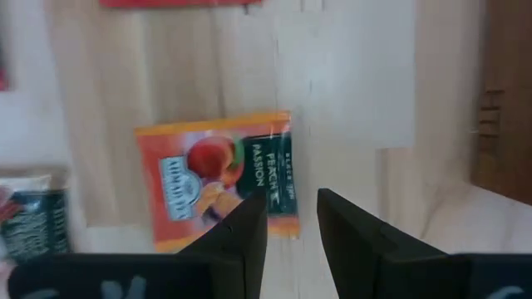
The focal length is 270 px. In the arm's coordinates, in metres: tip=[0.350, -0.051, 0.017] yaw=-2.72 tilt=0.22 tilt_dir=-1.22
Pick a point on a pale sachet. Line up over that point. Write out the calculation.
Pale sachet: pixel (32, 215)
Spot straight below the gripper: (287, 179)
Gap right in the picture ≈ -0.129 m
Gap up in the picture ≈ -0.018 m
Picture right, in the arm's axes = (cos(yaw), sin(yaw)) = (cos(-2.72), sin(-2.72)) = (-0.912, -0.409)
Picture up, in the arm's axes = (-sin(yaw), cos(yaw)) = (0.409, -0.912)
Move = gap right × picture right + gap up × picture up = -0.129 × (-0.912, -0.409) + (-0.018) × (0.409, -0.912) = (0.110, 0.069) m
Goal = tip + move = (0.350, -0.051) + (0.110, 0.069) = (0.460, 0.018) m
Length of the move = √(0.110² + 0.069²) = 0.130 m
Already lined up (within 0.02 m)? 0.130 ≥ 0.02, so no
